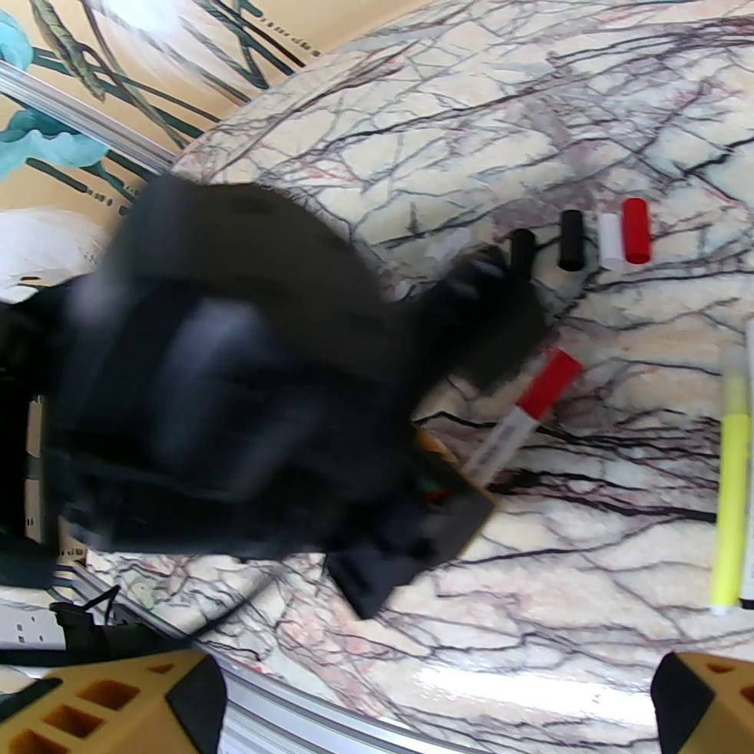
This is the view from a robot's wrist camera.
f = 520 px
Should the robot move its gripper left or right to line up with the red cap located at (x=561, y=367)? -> right
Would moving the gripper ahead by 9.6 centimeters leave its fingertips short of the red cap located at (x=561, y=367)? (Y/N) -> Y
